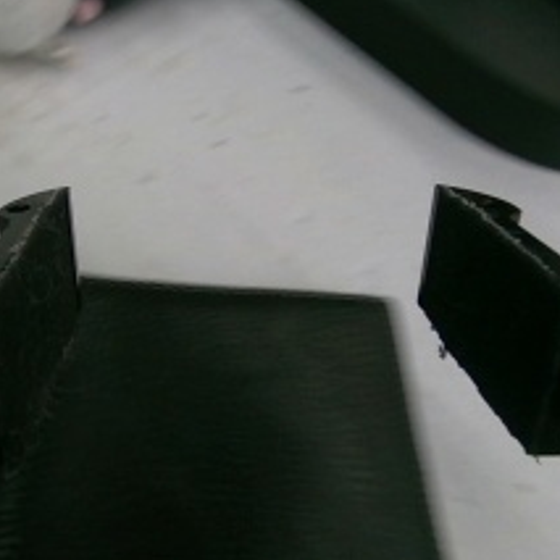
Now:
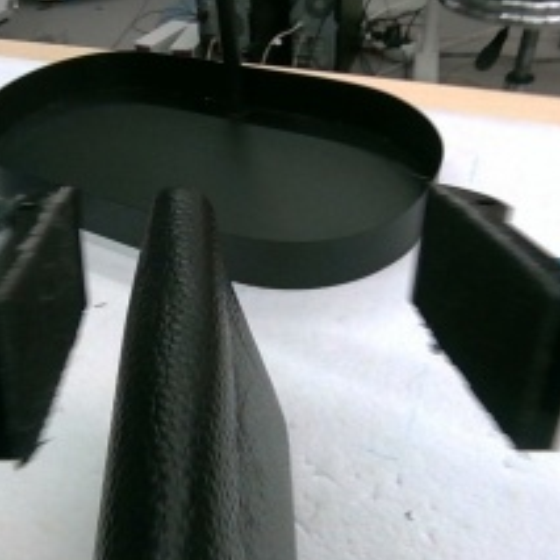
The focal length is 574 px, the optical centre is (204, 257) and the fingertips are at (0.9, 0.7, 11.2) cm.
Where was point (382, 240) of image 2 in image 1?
out of view
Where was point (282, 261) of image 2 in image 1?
[520, 123]
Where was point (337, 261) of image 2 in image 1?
out of view
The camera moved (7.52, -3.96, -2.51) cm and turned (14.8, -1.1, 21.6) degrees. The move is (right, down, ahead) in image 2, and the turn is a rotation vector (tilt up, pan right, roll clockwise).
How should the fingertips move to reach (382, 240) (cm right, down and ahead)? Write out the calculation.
Match in image 1: out of view, so can't triangulate
Depth by eye ~ 25.5 cm
Right of the camera = (x - centre x) * depth / focal length = (382 - 204) * 25.5 / 574 = 7.9 cm
Down from the camera = (y - centre y) * depth / focal length = (240 - 257) * 25.5 / 574 = -0.8 cm
Offset = (right, down, depth) - fingertips = (7.9, -0.8, 25.5) - (0.9, 0.7, 11.2) = (7.0, -1.5, 14.3) cm
Would the fingertips close on that exact spot? no
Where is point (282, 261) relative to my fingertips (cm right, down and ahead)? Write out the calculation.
Match in image 1: (520, 123)
Lens distortion: small
Corrected for the turn = (520, 123) rotated by (-14.8, 1.1, -21.6) degrees = (476, 166)
Shift in x = 476 - 282 = 194 px
Pixels from centre = 476 - 204 = 272 px
Depth = (focal length * move right - pixels from centre * move ahead) / shift = (574 * 7.52 - 272 * (-2.51)) / 194 = (4316.48 - (-682.72)) / 194 = 4999.2 / 194 = 25.8 cm
Right of the camera = (x - centre x) * depth / focal length = (282 - 204) * 25.8 / 574 = 3.5 cm
Down from the camera = (y - centre y) * depth / focal length = (261 - 257) * 25.8 / 574 = 0.2 cm
Offset = (right, down, depth) - fingertips = (3.5, 0.2, 25.8) - (0.9, 0.7, 11.2) = (2.6, -0.5, 14.6) cm
Would the fingertips close on that exact spot? no
